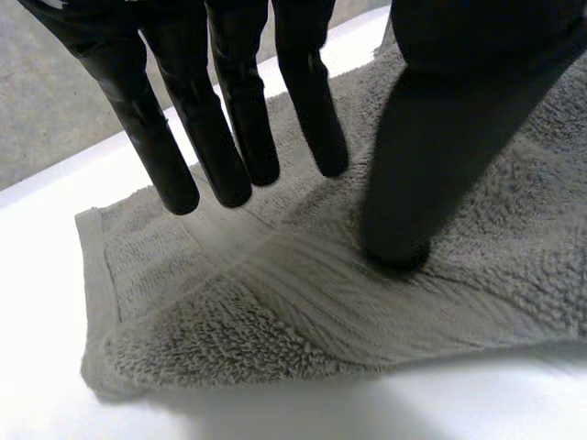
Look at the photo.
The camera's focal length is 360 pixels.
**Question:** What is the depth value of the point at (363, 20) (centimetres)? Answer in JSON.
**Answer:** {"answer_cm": 81.4}

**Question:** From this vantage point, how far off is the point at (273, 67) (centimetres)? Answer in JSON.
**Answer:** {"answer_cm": 74.0}

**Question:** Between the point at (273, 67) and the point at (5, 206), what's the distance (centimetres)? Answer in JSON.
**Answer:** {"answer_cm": 52.7}

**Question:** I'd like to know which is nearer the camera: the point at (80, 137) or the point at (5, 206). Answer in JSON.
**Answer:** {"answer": "point at (5, 206)"}

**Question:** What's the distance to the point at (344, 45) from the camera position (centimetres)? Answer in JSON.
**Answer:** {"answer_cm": 67.4}

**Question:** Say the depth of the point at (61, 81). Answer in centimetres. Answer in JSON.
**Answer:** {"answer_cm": 59.7}

